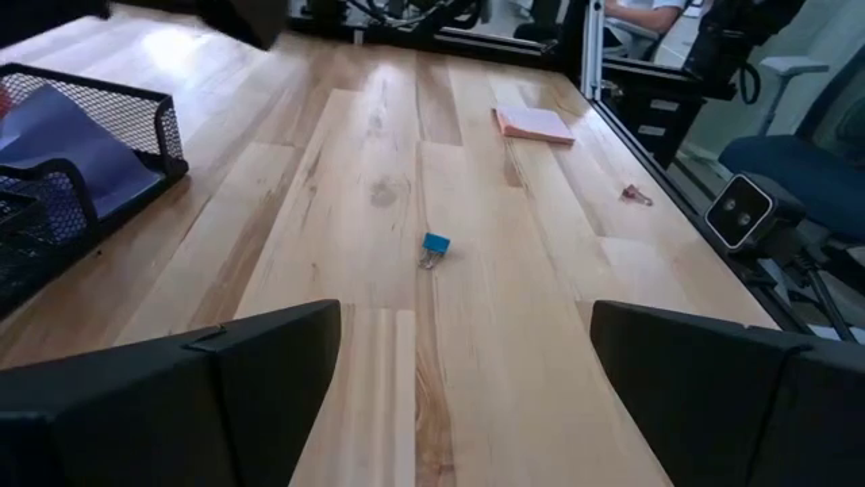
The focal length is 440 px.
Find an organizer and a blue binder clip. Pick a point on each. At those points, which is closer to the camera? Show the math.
Organizer: pixel (52, 227), depth ≈ 21.5 cm
Blue binder clip: pixel (437, 244), depth ≈ 27.9 cm
Compare the depths: 21.5 < 27.9
Answer: organizer
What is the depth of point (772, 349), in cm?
6.4
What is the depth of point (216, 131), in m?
0.363
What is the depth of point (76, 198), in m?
0.223
